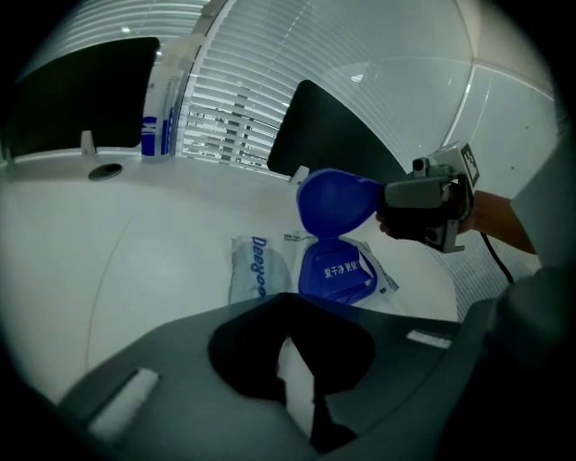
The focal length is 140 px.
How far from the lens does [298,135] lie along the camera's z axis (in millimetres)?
293

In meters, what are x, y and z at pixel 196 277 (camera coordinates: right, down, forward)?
(-0.077, 0.041, 0.097)

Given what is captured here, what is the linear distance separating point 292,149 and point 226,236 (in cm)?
28.1

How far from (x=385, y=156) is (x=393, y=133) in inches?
4.60

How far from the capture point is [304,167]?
360 millimetres

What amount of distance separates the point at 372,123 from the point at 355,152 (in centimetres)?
13.8

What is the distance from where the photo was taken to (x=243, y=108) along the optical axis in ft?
0.796

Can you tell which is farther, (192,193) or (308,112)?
(308,112)

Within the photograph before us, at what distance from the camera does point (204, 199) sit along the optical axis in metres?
0.176

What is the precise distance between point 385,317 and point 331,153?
0.405 metres

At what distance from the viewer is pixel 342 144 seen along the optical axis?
0.341 metres

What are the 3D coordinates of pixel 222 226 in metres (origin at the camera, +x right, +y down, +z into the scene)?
(-0.079, -0.003, 0.153)

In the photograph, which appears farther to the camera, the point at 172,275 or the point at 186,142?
the point at 186,142

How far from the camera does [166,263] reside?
91 mm

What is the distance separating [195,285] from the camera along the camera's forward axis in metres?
0.092

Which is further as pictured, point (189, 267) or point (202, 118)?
point (202, 118)

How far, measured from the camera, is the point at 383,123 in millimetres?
358
